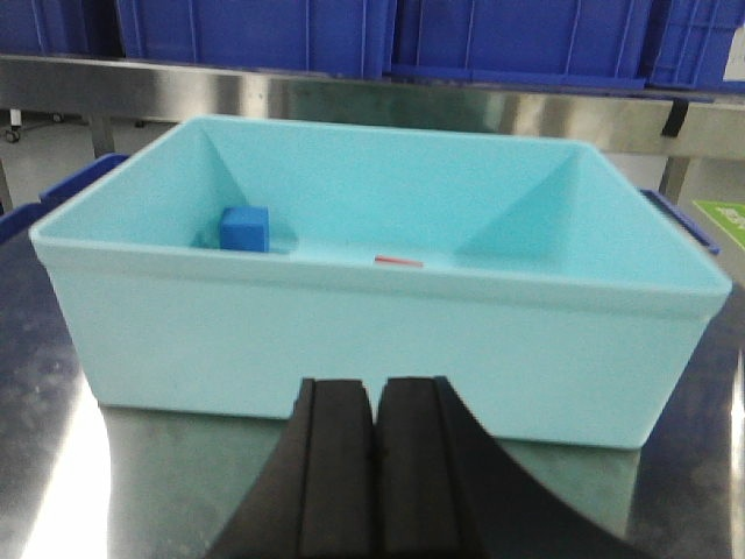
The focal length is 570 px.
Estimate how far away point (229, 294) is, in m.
0.268
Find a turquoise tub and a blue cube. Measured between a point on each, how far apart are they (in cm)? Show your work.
Turquoise tub: at (348, 337), depth ≈ 27.7 cm
Blue cube: at (247, 228), depth ≈ 44.1 cm
Offset across the image ≈ 10.5 cm
Depth offset = 44.1 − 27.7 = 16.4 cm
Straight-line distance = √(offset across the image² + depth offset²) = √(10.5² + 16.4²) = 19.5 cm
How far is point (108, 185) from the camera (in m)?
0.333
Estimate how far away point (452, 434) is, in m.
0.091
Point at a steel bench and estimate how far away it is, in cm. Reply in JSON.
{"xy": [69, 444], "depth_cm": 28.7}
